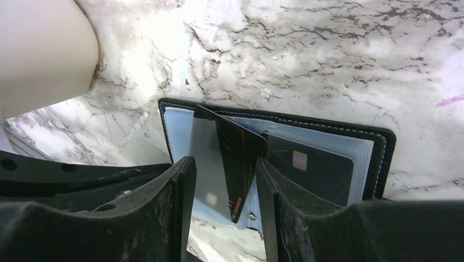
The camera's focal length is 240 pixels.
[INFO] the card holder near (361, 143) L/R: right
[INFO] fingertip distance (the dark credit card near (314, 167)) (centimetres): 5.4
